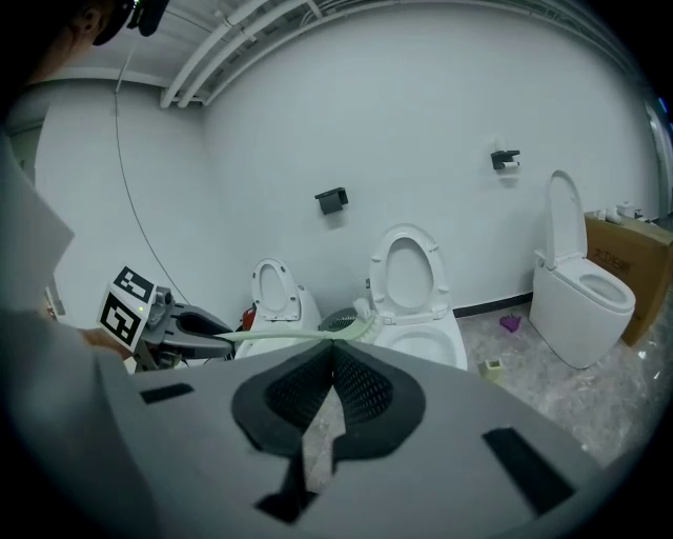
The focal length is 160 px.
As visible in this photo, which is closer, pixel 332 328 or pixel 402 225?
pixel 402 225

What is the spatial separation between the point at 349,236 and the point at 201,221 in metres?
1.29

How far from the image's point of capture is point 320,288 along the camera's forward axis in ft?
4.23

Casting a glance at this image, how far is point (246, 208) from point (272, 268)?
683 millimetres

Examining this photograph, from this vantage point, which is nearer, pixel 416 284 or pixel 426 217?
pixel 416 284

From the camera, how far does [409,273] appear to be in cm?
71.1

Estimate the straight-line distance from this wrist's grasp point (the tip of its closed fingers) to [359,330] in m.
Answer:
0.17

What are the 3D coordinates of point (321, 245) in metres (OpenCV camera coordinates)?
(-0.114, -0.139, 1.164)

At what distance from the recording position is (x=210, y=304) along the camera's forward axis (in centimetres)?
111.6

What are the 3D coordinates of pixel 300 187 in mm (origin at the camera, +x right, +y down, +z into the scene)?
(-259, -545, 1053)

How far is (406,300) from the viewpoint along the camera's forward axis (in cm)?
71.8

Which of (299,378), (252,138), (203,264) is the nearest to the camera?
(299,378)

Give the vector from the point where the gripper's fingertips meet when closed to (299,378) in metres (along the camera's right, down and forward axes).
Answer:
(-0.011, 0.002, -0.041)

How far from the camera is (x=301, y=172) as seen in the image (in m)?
1.01

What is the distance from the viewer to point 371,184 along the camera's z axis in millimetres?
927

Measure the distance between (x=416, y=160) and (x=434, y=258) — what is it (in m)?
0.62

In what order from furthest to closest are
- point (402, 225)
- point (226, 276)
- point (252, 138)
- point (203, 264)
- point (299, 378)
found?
point (226, 276) → point (203, 264) → point (252, 138) → point (402, 225) → point (299, 378)

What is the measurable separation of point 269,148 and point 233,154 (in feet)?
1.35

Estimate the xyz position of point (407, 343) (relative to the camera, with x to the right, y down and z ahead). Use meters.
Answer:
(0.357, 0.399, 0.713)

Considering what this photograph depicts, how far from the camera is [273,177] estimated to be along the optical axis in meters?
1.07

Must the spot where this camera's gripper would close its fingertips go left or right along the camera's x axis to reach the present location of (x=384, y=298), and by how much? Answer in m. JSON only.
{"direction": "right", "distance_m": 0.231}

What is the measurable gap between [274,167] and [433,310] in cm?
136.3

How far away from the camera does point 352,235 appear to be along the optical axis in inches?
42.32

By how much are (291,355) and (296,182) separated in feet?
3.90

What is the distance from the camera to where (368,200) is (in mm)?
968

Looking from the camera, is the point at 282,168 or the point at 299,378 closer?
the point at 299,378

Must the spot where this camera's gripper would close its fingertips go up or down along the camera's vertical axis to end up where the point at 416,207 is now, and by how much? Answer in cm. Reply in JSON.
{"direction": "up", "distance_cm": 40.5}
